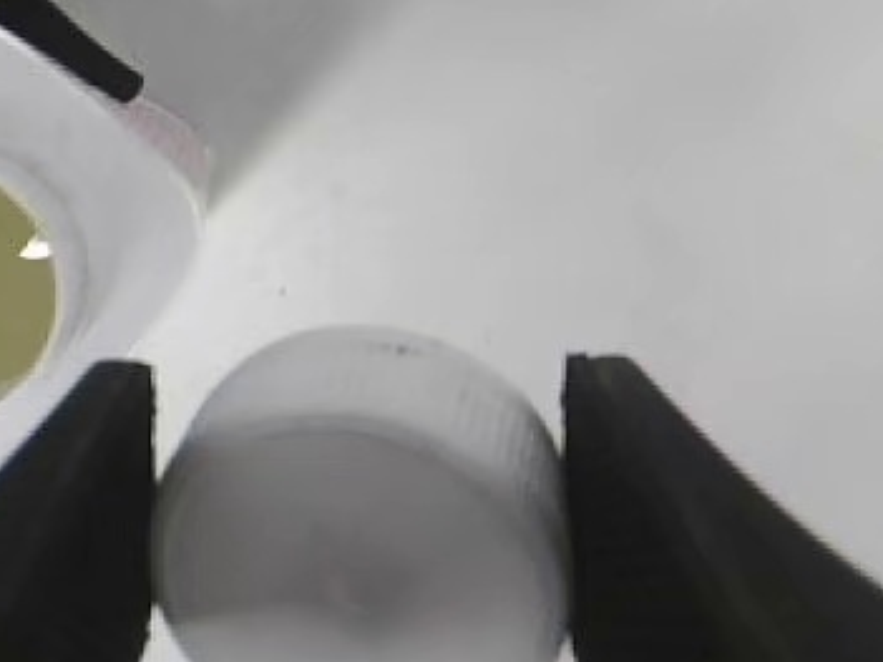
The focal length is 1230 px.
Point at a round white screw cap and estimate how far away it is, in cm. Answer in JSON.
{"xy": [363, 537], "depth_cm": 10.7}
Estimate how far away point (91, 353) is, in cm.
17.3
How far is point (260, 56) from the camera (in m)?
0.266
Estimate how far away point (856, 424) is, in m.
0.287
